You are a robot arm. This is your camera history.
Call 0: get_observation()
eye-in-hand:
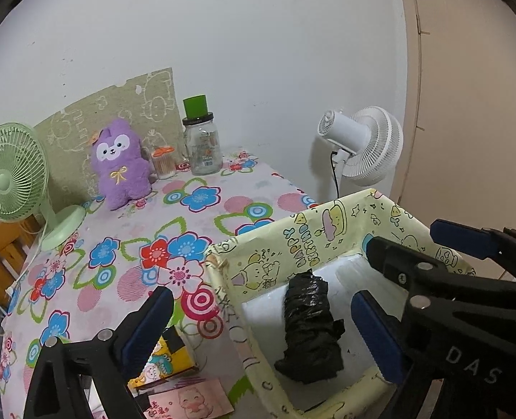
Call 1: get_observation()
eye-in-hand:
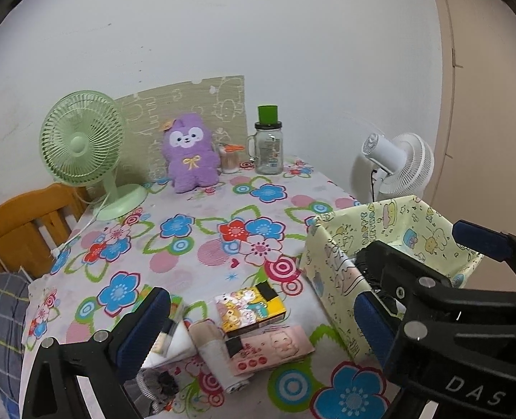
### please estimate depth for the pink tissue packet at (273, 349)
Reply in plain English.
It's 197 millimeters away.

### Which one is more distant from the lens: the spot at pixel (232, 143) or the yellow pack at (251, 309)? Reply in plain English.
Looks like the spot at pixel (232, 143).

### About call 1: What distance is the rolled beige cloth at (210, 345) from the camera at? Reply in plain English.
It's 201 millimeters away.

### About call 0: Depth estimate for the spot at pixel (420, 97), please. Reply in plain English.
It's roughly 749 millimeters from the lens.

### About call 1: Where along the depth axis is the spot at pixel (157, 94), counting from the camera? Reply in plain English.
Approximately 530 millimeters.

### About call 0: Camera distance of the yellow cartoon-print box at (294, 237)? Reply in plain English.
About 203 millimeters.

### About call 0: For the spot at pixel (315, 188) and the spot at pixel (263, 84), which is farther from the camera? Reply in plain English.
Farther: the spot at pixel (315, 188)

